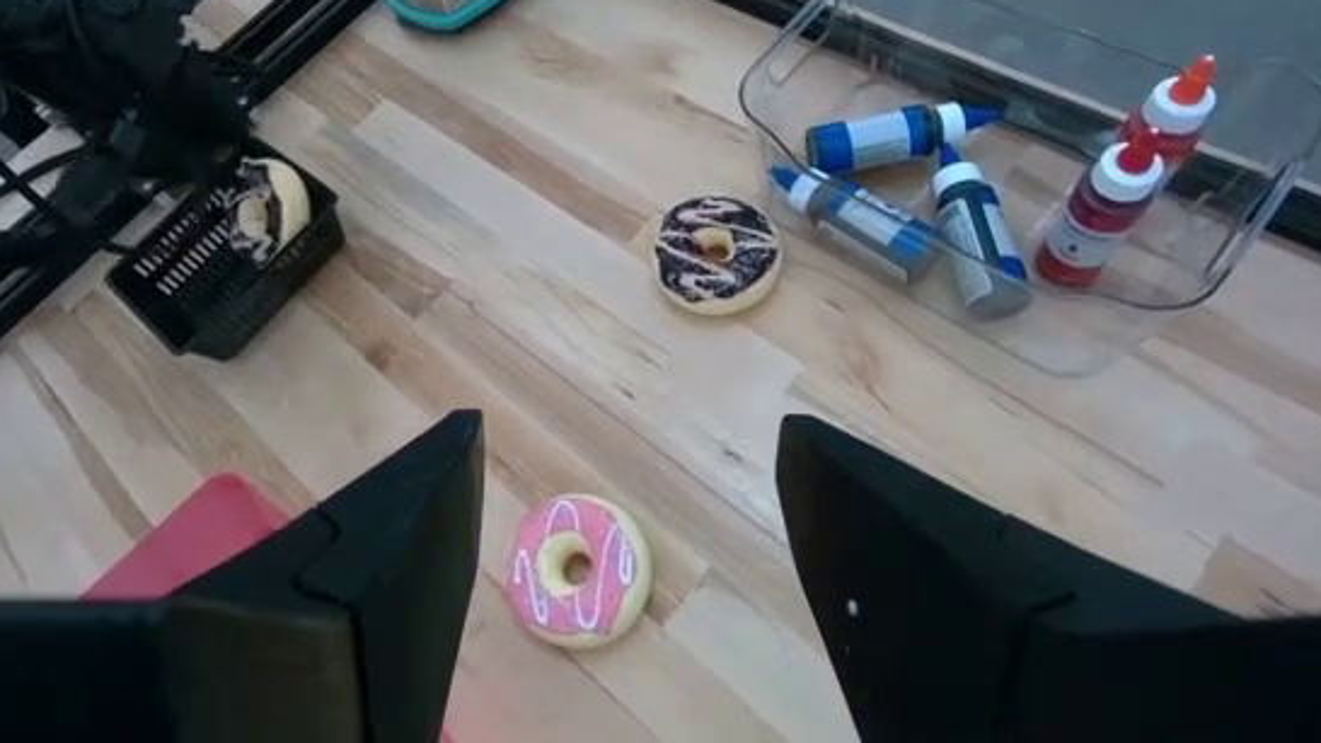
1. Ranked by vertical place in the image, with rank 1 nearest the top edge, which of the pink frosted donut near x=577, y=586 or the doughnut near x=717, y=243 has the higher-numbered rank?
the pink frosted donut
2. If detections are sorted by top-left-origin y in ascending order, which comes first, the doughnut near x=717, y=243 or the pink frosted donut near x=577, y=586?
the doughnut
